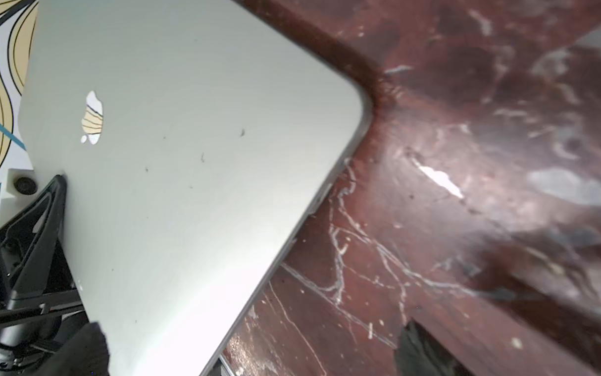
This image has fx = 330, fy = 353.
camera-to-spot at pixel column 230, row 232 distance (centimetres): 13
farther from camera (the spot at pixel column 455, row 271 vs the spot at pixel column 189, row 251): spot at pixel column 189, row 251
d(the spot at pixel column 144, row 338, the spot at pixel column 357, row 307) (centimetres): 12
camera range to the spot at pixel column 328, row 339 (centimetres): 18
